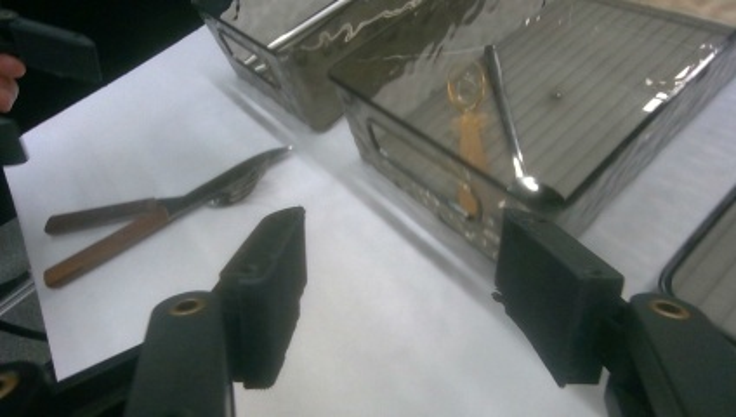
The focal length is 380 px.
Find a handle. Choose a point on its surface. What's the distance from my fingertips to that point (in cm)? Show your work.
Where the fingertips would meet: at (397, 231), depth ≈ 11.2 cm
Handle: at (101, 252), depth ≈ 27.6 cm
Ahead = object depth - fingertip depth = 27.6 - 11.2 = 16.4 cm
Right of the fingertips ≈ -20.5 cm
Down from the fingertips ≈ 2.6 cm
Distance = √(ahead² + right² + down²) = √(16.4² + (-20.5)² + 2.6²) = 26.4 cm
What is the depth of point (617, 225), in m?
0.21
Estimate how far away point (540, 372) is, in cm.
18.1
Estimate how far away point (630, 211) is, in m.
0.21
